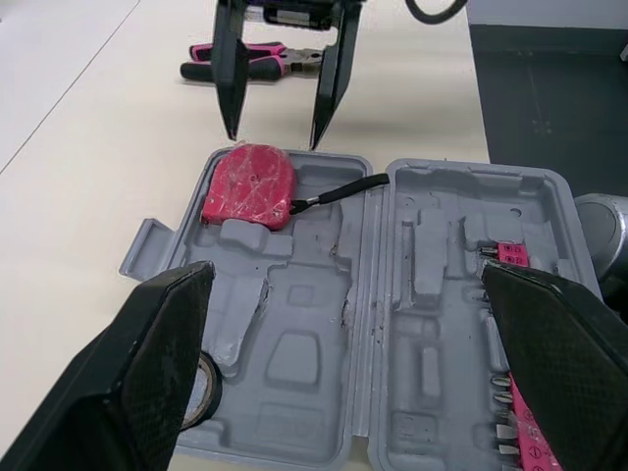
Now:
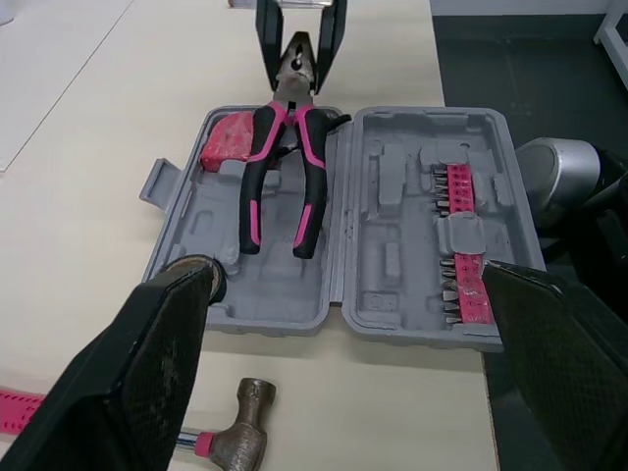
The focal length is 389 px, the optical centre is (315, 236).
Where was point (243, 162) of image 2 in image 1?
[250, 222]
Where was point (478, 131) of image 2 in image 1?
[533, 195]
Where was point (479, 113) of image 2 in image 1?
[536, 175]
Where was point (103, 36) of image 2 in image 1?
[99, 48]
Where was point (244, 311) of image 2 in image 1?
[243, 434]
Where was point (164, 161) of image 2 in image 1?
[153, 222]
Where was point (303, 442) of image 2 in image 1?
out of view
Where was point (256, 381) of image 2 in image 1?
out of view
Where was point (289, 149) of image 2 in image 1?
[306, 204]
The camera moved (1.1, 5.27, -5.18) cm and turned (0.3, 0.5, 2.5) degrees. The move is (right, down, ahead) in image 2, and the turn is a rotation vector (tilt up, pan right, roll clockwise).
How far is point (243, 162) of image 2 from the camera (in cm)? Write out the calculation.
Same point in image 1: (250, 222)
Lens distortion: small
Without the rotation = (250, 222) rotated by (-0.3, -0.5, -2.5) degrees = (246, 227)
Disparity in y = 227 - 162 = 65 px
Pixels from centre = 227 - 236 = -9 px
Depth = (focal length · move down - pixels from centre · move ahead) / disparity = (389 · 5.27 - (-9) · (-5.18)) / 65 = (2050.03 - 46.62) / 65 = 2003.41 / 65 = 30.8 cm
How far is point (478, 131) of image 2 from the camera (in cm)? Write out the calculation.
Same point in image 1: (533, 195)
Lens distortion: small
Without the rotation = (533, 195) rotated by (-0.3, -0.5, -2.5) degrees = (526, 188)
Disparity in y = 188 - 131 = 57 px
Pixels from centre = 188 - 236 = -48 px
Depth = (focal length · move down - pixels from centre · move ahead) / disparity = (389 · 5.27 - (-48) · (-5.18)) / 57 = (2050.03 - 248.64) / 57 = 1801.39 / 57 = 31.6 cm
